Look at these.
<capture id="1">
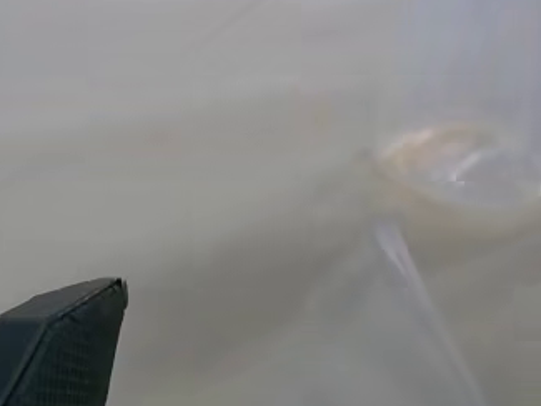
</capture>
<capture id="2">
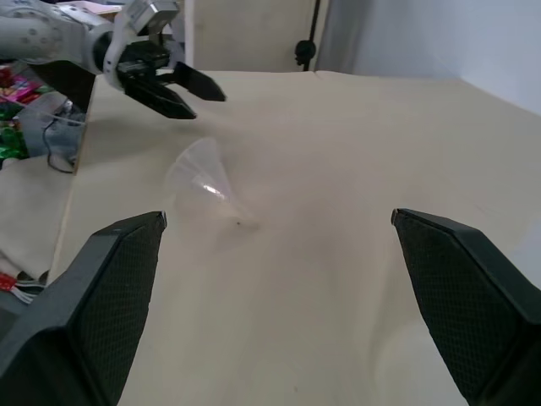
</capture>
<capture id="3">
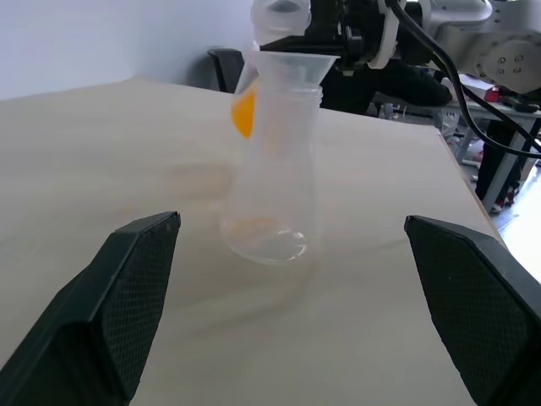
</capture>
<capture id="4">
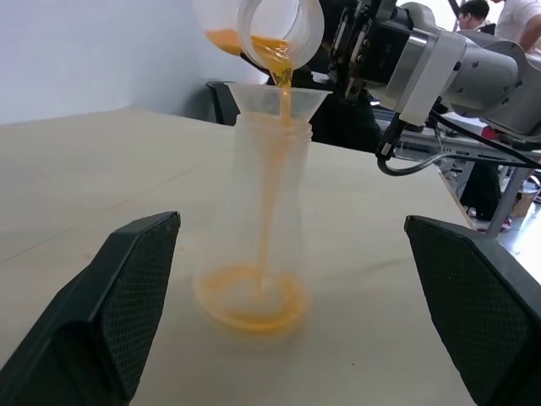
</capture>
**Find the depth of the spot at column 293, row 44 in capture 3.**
I'd say 0.226 metres.

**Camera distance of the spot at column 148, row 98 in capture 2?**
The depth is 0.336 metres.

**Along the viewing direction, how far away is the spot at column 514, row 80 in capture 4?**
About 0.221 metres.

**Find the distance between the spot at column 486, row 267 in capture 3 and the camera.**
0.066 metres.

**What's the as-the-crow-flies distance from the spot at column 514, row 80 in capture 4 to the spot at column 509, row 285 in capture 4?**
Estimated: 0.223 metres.

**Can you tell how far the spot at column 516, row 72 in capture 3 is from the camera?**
Maybe 0.260 metres.

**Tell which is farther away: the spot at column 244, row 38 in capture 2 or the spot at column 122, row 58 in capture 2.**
The spot at column 244, row 38 in capture 2, by depth.

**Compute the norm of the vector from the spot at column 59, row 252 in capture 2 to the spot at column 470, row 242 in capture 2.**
It comes to 0.254 metres.

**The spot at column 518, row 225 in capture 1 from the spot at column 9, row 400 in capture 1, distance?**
I get 0.205 metres.

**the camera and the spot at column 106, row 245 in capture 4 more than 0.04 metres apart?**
Yes

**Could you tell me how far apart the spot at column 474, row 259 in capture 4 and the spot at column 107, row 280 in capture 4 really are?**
I get 0.074 metres.

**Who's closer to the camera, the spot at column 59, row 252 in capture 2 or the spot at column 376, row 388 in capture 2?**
The spot at column 376, row 388 in capture 2 sits closer.

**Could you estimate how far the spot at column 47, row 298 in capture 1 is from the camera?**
I'd say 0.083 metres.

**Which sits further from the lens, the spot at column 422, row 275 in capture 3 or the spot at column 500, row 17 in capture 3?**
The spot at column 500, row 17 in capture 3 lies farther out.

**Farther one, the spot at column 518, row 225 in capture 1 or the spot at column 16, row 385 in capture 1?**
The spot at column 518, row 225 in capture 1, it's more distant.

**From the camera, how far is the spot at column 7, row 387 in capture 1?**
Looks like 0.064 metres.

